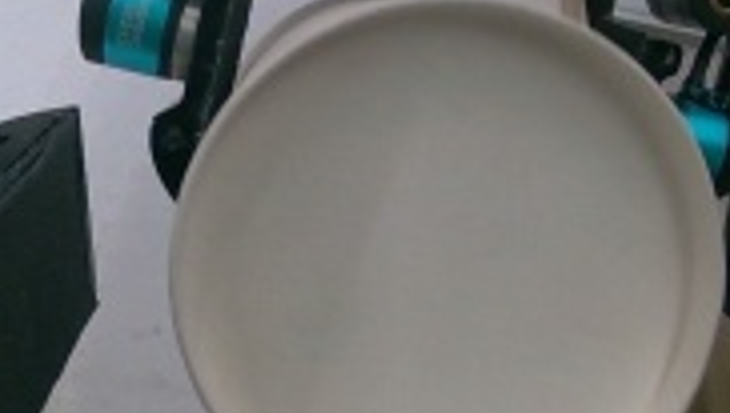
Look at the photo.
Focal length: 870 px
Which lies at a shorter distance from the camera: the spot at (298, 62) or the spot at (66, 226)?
spot at (298, 62)
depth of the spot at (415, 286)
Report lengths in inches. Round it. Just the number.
4
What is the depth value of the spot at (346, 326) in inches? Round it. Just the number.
4
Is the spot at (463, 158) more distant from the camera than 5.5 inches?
No
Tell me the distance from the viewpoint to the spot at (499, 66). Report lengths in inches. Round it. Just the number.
3
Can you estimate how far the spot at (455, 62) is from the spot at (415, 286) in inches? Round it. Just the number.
1
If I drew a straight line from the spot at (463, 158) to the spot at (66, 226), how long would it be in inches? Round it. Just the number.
2
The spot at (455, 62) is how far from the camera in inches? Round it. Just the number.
3
